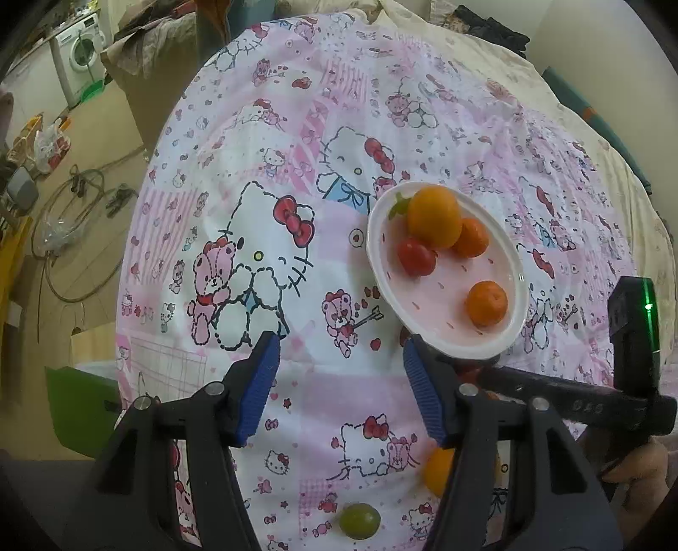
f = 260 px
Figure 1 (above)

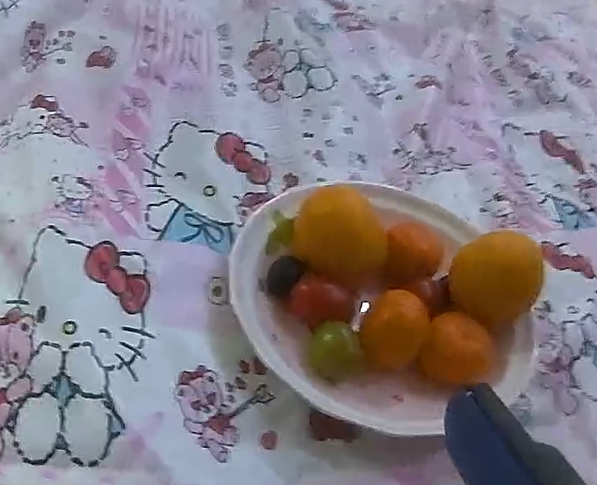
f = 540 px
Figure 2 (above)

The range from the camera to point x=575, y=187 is 18.4 inches.
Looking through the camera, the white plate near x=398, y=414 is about 11.2 inches away.
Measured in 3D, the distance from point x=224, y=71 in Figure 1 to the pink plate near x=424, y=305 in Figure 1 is 14.9 inches.
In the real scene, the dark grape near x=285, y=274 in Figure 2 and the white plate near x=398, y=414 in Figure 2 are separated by 4.1 inches, point to point.
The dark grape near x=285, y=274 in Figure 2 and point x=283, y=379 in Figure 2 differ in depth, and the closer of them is point x=283, y=379 in Figure 2.
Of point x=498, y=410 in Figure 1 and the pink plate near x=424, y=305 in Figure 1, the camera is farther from the pink plate near x=424, y=305 in Figure 1.
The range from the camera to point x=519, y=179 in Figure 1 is 13.9 inches.
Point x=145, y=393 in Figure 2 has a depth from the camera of 9.9 inches.
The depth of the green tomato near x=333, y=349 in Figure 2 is 11.5 inches.
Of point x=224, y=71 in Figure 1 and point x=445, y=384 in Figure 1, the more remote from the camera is point x=224, y=71 in Figure 1.
